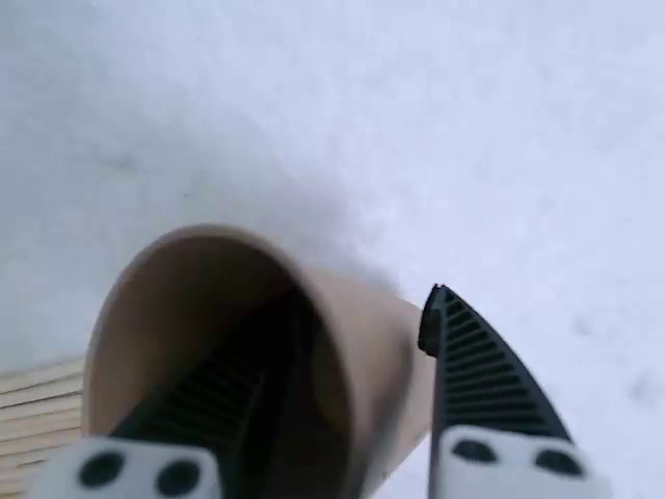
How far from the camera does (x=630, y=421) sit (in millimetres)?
194

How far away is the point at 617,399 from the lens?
19.0 cm

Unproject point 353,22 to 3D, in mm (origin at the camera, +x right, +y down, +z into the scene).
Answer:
(3, -70, 144)

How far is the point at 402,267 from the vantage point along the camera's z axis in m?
0.18

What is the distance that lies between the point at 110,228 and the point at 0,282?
0.170 ft

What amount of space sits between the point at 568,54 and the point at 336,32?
0.08m

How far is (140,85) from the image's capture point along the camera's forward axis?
0.15m

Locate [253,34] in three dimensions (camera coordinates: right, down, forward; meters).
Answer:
(-0.028, -0.066, 0.145)

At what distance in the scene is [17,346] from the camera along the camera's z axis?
0.19 m

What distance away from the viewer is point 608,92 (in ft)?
0.51

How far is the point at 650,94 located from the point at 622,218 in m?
0.04

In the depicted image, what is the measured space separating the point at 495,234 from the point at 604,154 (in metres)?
0.04

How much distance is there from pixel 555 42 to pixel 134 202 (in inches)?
5.89

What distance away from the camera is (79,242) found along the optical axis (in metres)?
0.17

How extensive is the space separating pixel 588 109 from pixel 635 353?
97 mm

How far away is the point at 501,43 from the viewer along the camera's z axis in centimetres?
15.5

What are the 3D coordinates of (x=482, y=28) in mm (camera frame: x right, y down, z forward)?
(45, -71, 152)

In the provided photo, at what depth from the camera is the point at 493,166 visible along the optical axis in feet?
0.56
